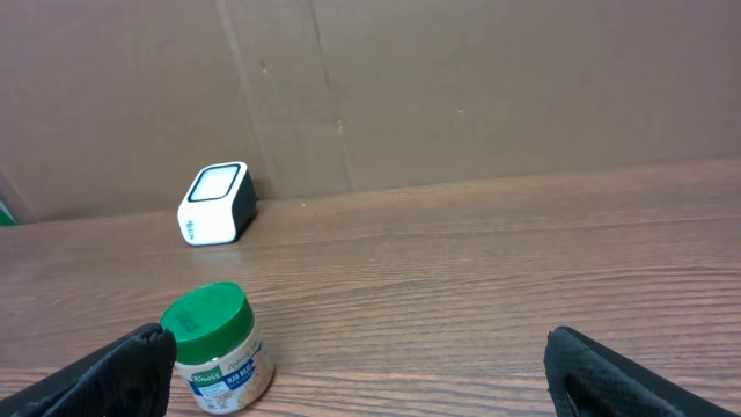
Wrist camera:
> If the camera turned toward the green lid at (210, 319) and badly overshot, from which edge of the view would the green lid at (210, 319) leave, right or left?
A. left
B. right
B
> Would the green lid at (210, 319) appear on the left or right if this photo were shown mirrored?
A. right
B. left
A
